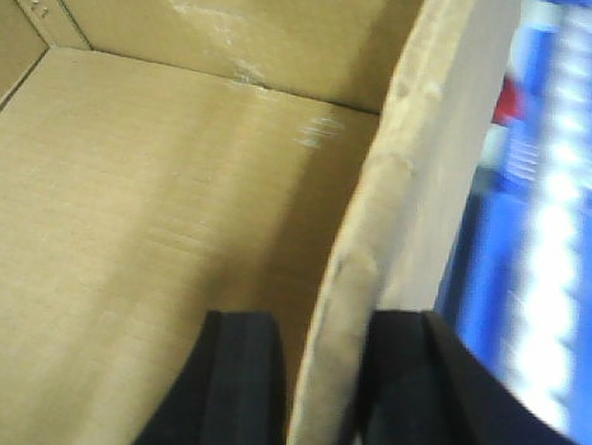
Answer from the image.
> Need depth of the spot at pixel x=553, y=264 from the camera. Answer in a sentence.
Measured from the camera, the spot at pixel x=553, y=264 is 42.0 cm away.
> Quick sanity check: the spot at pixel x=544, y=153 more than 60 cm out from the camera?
no
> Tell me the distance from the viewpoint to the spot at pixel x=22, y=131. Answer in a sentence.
The distance from the camera to the spot at pixel x=22, y=131 is 38.0 cm.
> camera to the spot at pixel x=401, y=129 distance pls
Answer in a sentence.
The spot at pixel x=401, y=129 sits 11.2 cm from the camera.
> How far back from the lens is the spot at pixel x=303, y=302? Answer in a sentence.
The camera is separated from the spot at pixel x=303, y=302 by 30.6 cm.
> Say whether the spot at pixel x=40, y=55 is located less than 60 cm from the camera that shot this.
yes
